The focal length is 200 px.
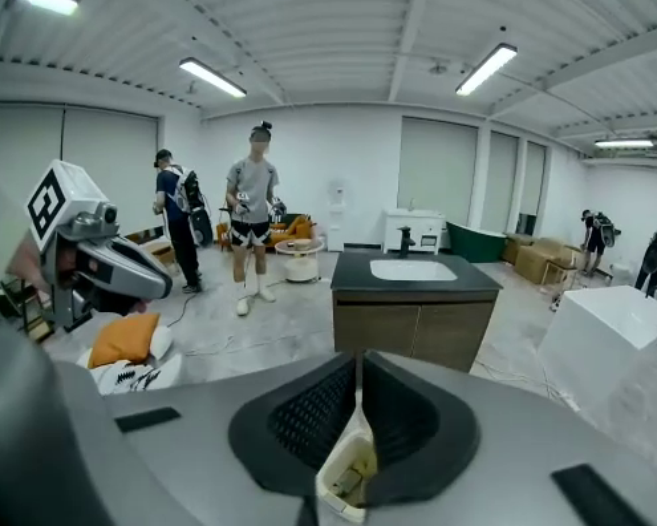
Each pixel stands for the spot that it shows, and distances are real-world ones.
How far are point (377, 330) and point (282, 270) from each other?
2.311 metres

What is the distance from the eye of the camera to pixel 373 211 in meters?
3.606

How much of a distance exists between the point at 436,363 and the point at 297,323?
122.2 centimetres

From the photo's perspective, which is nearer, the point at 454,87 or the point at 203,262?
the point at 454,87

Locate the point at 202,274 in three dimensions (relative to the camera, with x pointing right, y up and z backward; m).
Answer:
(-1.929, -0.172, -2.918)

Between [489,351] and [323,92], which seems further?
[323,92]

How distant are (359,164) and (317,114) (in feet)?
4.080

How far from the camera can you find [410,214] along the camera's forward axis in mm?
3073

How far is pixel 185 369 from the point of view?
4.139 ft

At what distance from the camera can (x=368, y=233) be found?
147.55 inches

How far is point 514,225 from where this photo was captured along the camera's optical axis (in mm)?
3056

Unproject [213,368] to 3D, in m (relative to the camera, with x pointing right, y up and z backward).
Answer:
(-0.846, -0.746, -1.298)

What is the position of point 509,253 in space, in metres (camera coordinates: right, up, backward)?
(3.210, 0.174, -2.759)

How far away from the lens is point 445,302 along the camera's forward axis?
781 millimetres

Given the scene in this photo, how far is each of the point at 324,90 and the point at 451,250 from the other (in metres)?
3.767

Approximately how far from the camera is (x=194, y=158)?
381.2 cm

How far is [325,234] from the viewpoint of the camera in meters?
3.799

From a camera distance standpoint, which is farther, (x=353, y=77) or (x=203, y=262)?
(x=203, y=262)

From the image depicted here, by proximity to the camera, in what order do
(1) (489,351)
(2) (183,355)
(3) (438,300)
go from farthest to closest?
1. (2) (183,355)
2. (1) (489,351)
3. (3) (438,300)

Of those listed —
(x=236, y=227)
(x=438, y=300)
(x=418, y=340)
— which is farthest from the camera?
(x=236, y=227)

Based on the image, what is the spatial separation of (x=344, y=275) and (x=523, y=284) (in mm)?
2959

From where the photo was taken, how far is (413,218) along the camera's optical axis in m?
3.067

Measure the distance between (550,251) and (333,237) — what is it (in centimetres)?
370.0
